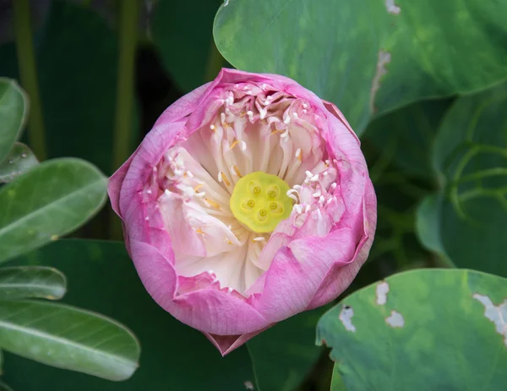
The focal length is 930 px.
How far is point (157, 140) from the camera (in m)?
0.328
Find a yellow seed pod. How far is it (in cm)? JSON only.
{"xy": [260, 201], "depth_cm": 36.8}
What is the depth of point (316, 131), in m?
0.339
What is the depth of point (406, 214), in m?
0.525
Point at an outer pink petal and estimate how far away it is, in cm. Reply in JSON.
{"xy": [193, 303], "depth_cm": 31.6}
